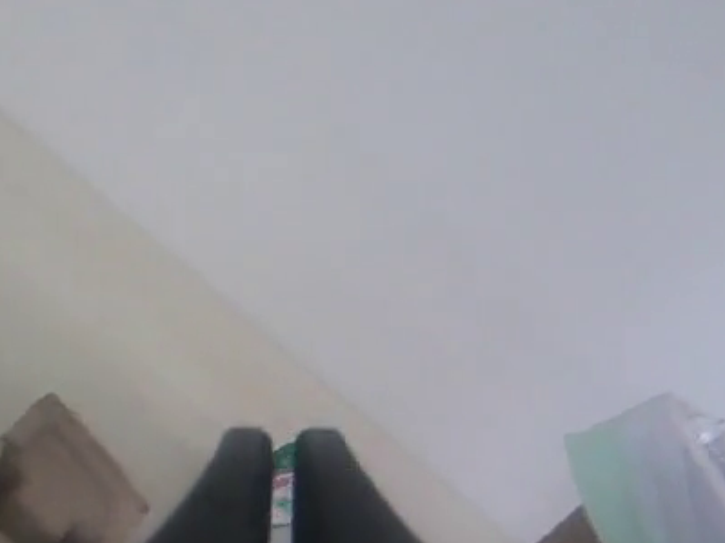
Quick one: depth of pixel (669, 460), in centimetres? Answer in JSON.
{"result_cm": 40.8}
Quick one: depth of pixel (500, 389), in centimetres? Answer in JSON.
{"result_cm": 75.2}
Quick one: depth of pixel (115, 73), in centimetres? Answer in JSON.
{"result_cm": 61.0}
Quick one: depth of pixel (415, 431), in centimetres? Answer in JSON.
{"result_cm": 77.2}
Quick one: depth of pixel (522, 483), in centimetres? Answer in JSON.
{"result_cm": 80.5}
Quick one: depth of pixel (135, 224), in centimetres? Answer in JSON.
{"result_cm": 67.2}
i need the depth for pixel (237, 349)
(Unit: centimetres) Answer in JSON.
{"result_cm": 66.9}
